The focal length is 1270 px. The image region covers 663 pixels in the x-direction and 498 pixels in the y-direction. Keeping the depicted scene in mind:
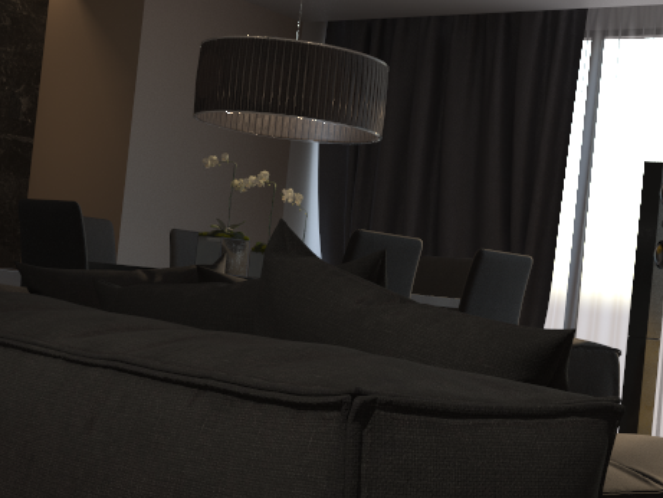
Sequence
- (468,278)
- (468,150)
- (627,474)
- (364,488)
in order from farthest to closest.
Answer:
(468,150), (468,278), (627,474), (364,488)

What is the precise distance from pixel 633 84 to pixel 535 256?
47.1 inches

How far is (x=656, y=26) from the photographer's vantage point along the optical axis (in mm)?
7330

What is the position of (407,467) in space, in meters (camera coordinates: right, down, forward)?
(0.05, 0.14, 0.84)

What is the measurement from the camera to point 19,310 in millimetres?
1487

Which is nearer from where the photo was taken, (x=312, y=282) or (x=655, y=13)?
(x=312, y=282)

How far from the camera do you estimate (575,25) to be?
756cm

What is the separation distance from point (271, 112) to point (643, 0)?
2732 millimetres

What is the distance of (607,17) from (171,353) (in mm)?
6923

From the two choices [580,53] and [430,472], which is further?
[580,53]

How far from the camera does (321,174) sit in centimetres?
870

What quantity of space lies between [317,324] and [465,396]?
497 millimetres

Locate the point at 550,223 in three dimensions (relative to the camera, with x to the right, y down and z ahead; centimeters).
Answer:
(133, -15, 759)

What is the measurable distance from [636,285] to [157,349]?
10.3 feet

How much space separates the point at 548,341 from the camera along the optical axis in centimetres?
120

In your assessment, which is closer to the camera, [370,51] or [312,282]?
[312,282]

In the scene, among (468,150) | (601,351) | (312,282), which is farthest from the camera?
(468,150)

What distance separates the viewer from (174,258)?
20.5 ft

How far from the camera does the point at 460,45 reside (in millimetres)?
8003

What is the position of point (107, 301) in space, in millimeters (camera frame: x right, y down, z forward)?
(-301, 72, 1781)

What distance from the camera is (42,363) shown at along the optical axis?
1236mm

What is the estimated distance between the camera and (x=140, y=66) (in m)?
7.54

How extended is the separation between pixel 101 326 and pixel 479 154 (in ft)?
22.0
